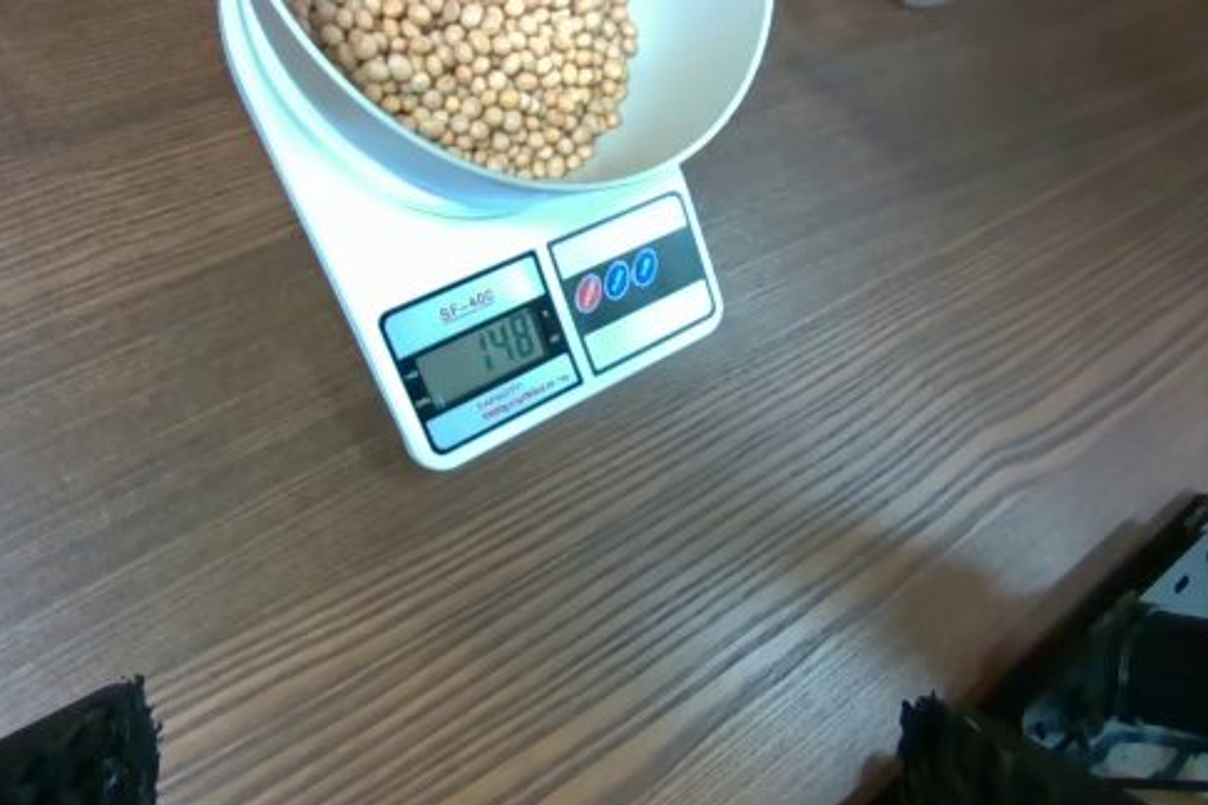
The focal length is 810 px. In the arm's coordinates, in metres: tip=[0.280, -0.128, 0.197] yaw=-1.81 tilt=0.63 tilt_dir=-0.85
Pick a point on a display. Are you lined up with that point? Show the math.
Display: pixel (480, 341)
Where the gripper would land if it went straight down: (320, 565)
Gap right in the picture: about 0.054 m
Gap up in the picture: about 0.082 m
Picture right, in the arm's axes = (cos(yaw), sin(yaw)) = (cos(-1.81), sin(-1.81)) = (-0.237, -0.972)
Picture up, in the arm's axes = (-sin(yaw), cos(yaw)) = (0.972, -0.237)
Move = gap right * picture right + gap up * picture up = 0.054 * (-0.237, -0.972) + 0.082 * (0.972, -0.237) = (0.067, -0.072) m
Goal = tip + move = (0.280, -0.128) + (0.067, -0.072) = (0.347, -0.200) m
Distance to move = sqrt(0.067^2 + (-0.072)^2) = 0.098 m
Lined up (within 0.02 m)? 0.098 >= 0.02, so no
